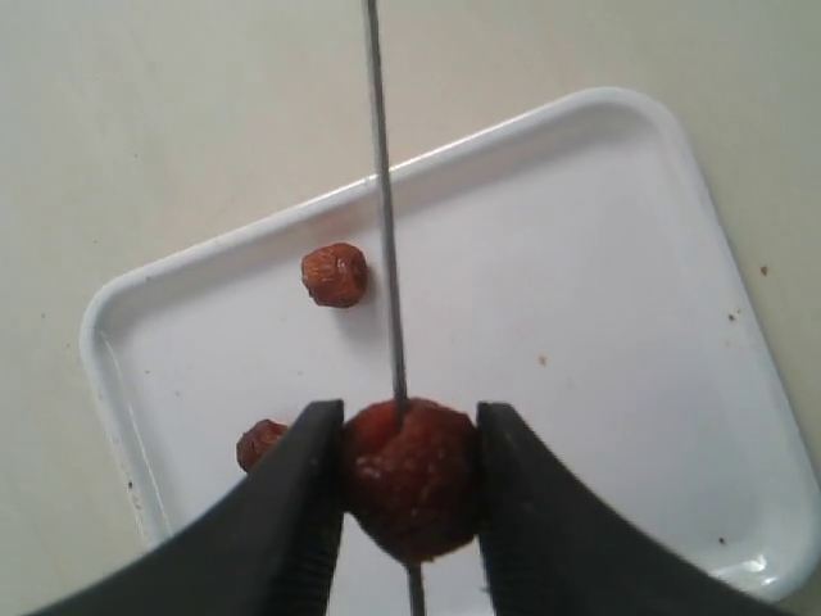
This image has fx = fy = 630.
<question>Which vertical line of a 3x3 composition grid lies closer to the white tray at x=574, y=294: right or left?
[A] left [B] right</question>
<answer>[B]</answer>
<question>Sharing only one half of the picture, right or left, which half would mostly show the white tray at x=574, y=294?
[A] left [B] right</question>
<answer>[B]</answer>
